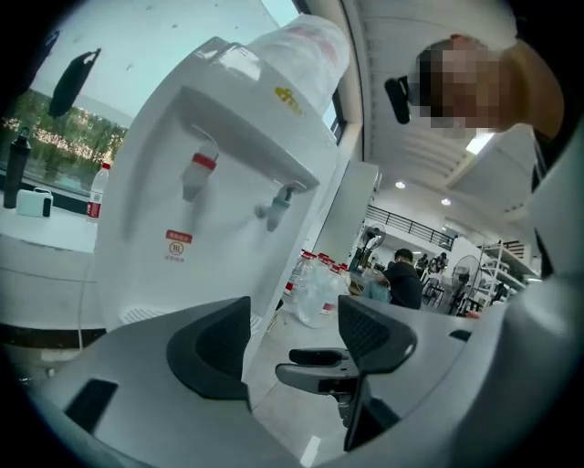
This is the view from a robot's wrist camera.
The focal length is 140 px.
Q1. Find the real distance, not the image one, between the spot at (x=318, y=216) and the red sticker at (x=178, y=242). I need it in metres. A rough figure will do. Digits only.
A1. 1.66

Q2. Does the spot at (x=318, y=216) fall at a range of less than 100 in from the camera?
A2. Yes.

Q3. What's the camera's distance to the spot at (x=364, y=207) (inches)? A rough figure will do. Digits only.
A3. 62

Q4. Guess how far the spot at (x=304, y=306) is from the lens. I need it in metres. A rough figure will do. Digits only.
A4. 0.98

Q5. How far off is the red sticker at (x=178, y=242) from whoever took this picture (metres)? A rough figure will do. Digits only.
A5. 0.15

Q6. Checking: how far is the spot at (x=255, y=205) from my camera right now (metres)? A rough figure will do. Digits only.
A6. 0.21

